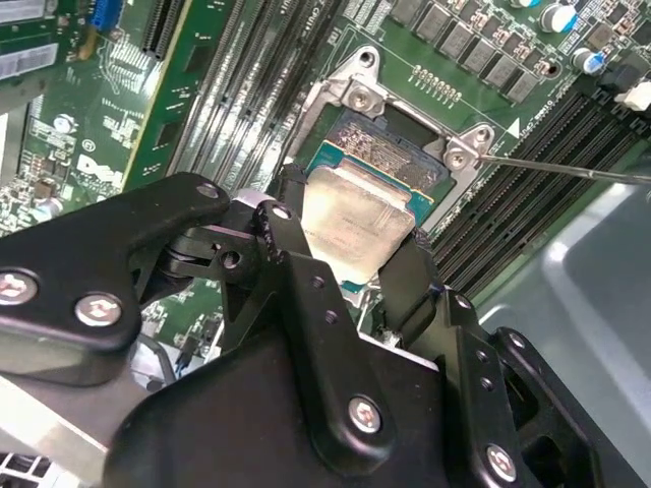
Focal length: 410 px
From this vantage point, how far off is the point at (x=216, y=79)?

0.151 m

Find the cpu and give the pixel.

(x=351, y=218)

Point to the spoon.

I can't see the spoon here.

